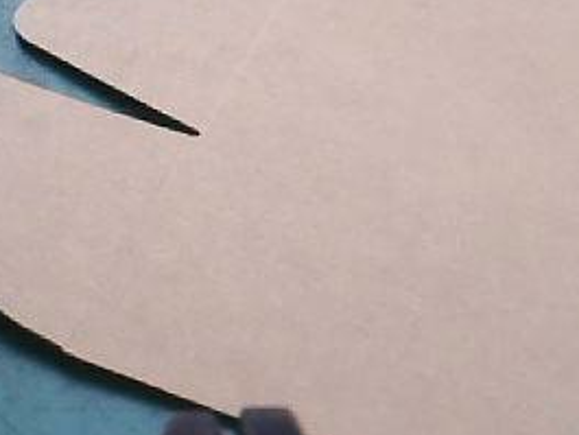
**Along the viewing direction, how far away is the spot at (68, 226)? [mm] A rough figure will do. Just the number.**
355

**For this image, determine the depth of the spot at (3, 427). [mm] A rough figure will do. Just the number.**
301

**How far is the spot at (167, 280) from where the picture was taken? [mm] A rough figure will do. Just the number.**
341

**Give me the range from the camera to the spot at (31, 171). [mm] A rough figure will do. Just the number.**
371

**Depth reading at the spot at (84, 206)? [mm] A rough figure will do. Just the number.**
360

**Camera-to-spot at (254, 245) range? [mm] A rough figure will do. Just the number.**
353

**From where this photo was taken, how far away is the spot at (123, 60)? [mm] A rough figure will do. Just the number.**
414

